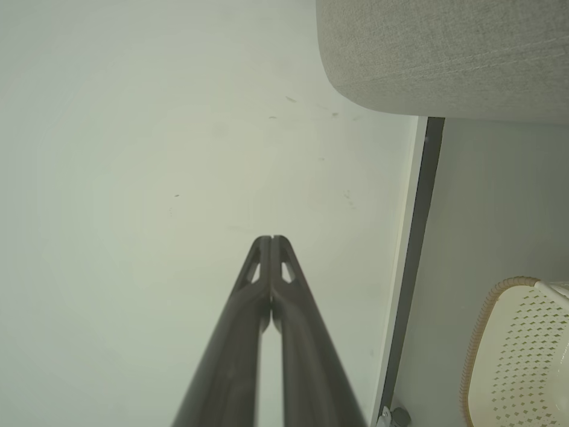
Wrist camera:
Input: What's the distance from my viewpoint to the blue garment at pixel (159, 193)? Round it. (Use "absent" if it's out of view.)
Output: absent
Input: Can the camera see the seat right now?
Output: yes
